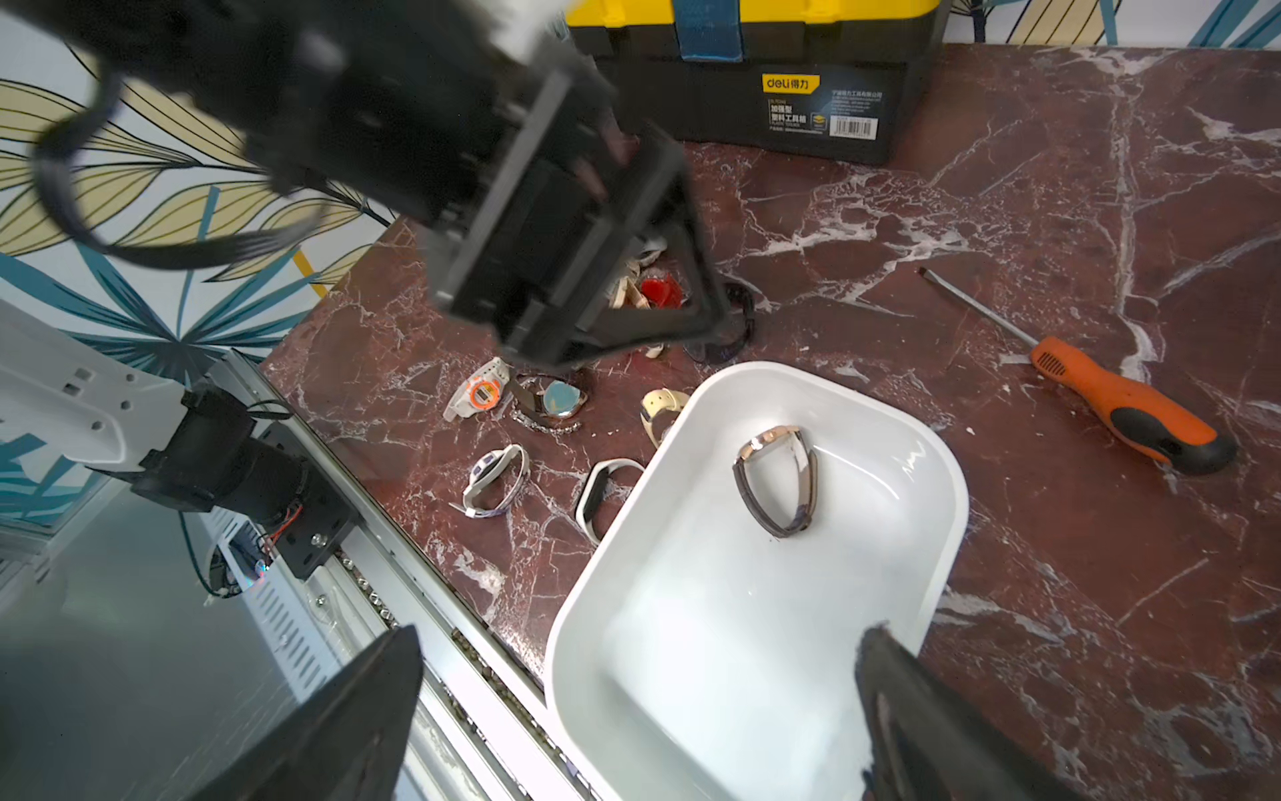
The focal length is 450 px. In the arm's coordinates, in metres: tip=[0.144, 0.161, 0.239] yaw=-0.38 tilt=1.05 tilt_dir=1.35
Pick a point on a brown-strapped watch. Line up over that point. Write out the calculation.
Brown-strapped watch: pixel (762, 443)
Where the gripper would land: (733, 685)
Gap right in the image ≈ 0.039 m
Gap up in the image ≈ 0.137 m
Image right, in the arm's axes = (cos(yaw), sin(yaw)) = (cos(-0.38), sin(-0.38)) = (0.929, -0.371)
Image up, in the arm's axes = (-sin(yaw), cos(yaw)) = (0.371, 0.929)
Move = gap right · image right + gap up · image up = 0.039 · (0.929, -0.371) + 0.137 · (0.371, 0.929) = (0.087, 0.113) m
New position = tip + move = (0.144, 0.161) + (0.087, 0.113) = (0.231, 0.274) m
Distance to move = √(0.087² + 0.113²) = 0.143 m
Lined up before the move (within 0.02 m)? 0.143 ≥ 0.02, so no
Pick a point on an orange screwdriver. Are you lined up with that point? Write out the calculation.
Orange screwdriver: pixel (1141, 415)
Where the gripper would land: (733, 685)
Gap right in the image ≈ 0.250 m
Gap up in the image ≈ 0.124 m
Image right, in the arm's axes = (cos(yaw), sin(yaw)) = (cos(-0.38), sin(-0.38)) = (0.929, -0.371)
Image up, in the arm's axes = (-sin(yaw), cos(yaw)) = (0.371, 0.929)
Move = gap right · image right + gap up · image up = 0.250 · (0.929, -0.371) + 0.124 · (0.371, 0.929) = (0.278, 0.022) m
New position = tip + move = (0.144, 0.161) + (0.278, 0.022) = (0.422, 0.183) m
Distance to move = √(0.278² + 0.022²) = 0.279 m
Lined up (within 0.02 m)? 0.279 ≥ 0.02, so no
